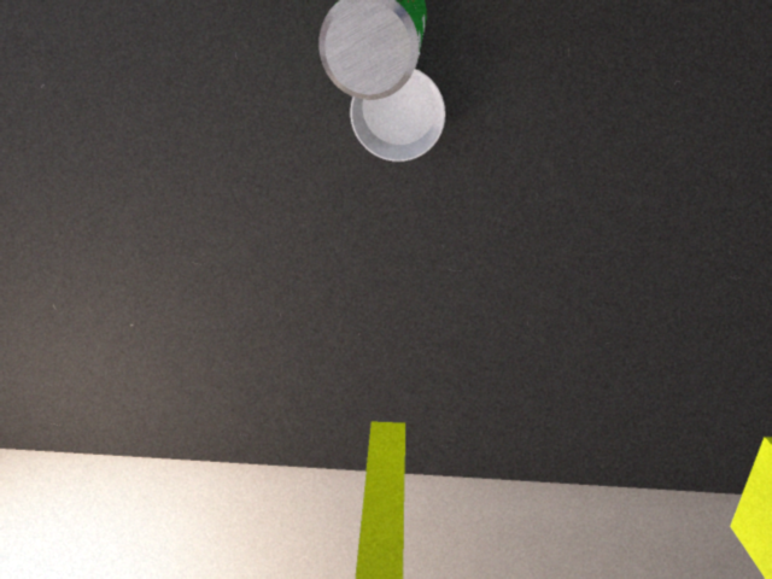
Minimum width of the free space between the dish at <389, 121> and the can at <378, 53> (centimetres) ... 0.4 cm
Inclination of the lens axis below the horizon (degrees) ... 55°
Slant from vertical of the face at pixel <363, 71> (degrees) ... 90°
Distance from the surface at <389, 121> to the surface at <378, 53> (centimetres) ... 15.0 cm
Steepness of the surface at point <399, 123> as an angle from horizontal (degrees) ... 0°
